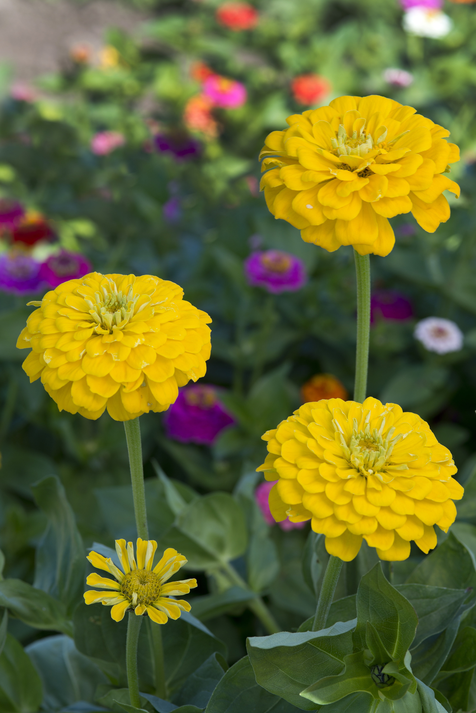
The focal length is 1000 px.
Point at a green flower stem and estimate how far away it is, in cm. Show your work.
Position in the image: (362, 324)
Opposite edges: (361, 403), (364, 256)
Apparent size = √((364 - 361)² + (403 - 256)²) = 147 px
Real size ≈ 7.3 cm
Distance = focal length · real size / apparent size = 1000 · 7.3 / 147 = 49.7 cm
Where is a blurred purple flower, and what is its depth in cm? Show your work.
Position in the image: (197, 415)
Opposite edges: (166, 431), (220, 403)
Apparent size = √((220 - 166)² + (431 - 403)²) = 61 px
Real size ≈ 5.1 cm
Distance = focal length · real size / apparent size = 1000 · 5.1 / 61 = 83.6 cm
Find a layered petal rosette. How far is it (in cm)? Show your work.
Position in the image: (362, 476)
Opposite edges: (262, 436), (454, 509)
Apparent size = √((454 - 262)² + (509 - 436)²) = 205 px
Real size ≈ 8.9 cm
Distance = focal length · real size / apparent size = 1000 · 8.9 / 205 = 43.4 cm
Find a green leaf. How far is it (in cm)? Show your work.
Position in the image: (58, 547)
Opposite edges: (51, 475), (68, 614)
Apparent size = √((68 - 51)² + (614 - 475)²) = 140 px
Real size ≈ 8.0 cm
Distance = focal length · real size / apparent size = 1000 · 8.0 / 140 = 57.1 cm
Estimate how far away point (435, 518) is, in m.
0.424
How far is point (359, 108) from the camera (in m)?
0.504
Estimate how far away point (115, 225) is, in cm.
107.7
